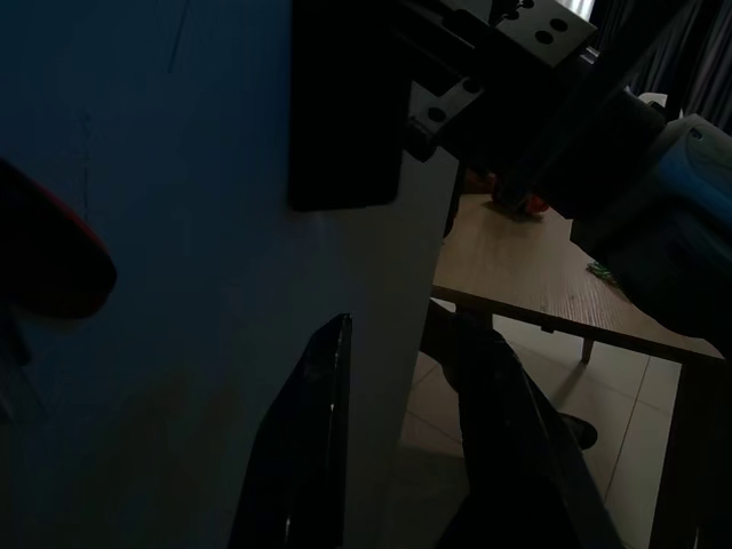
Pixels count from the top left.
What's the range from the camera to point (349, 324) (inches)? I'd estimate 4.3 in.
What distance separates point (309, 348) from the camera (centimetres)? Roughly 9.4 cm from the viewpoint.
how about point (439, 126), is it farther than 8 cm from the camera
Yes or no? Yes
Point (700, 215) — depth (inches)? Maybe 5.4 in.
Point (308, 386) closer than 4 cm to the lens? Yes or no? No
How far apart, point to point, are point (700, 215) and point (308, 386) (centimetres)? Looks like 13.1 cm.
